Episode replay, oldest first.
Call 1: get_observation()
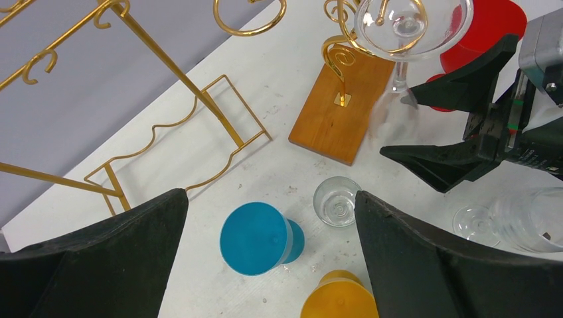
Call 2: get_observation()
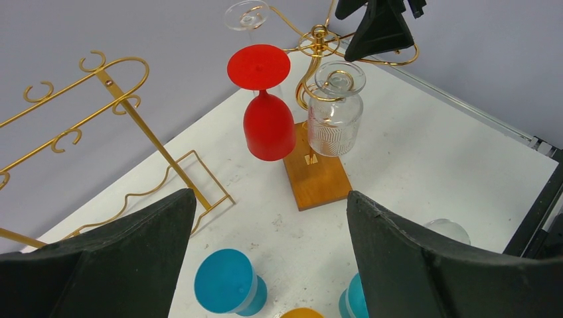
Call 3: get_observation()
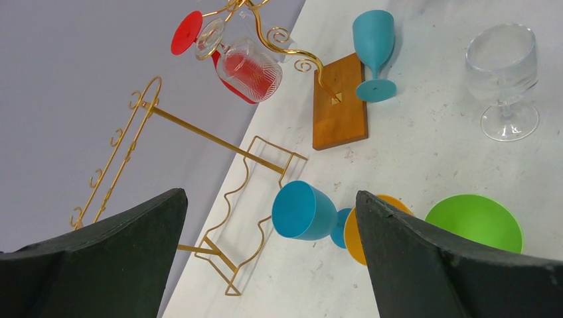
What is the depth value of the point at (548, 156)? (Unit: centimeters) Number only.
38.3
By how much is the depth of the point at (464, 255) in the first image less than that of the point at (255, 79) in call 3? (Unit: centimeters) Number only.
34.0
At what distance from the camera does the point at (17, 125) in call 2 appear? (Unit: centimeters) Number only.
48.1
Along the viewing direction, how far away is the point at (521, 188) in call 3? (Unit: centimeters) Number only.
38.9
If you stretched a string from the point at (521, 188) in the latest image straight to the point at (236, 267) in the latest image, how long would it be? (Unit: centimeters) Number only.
53.5
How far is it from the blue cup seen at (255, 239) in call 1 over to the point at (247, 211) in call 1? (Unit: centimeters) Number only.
3.6
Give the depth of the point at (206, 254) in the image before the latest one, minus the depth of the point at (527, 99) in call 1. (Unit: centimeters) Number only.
34.6
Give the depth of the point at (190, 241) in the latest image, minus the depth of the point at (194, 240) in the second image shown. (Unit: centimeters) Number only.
20.5
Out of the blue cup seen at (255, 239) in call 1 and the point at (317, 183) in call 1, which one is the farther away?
point at (317, 183) in call 1
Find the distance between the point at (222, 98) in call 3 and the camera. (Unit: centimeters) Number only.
76.6
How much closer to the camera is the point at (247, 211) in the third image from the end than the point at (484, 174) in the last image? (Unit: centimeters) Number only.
6.6
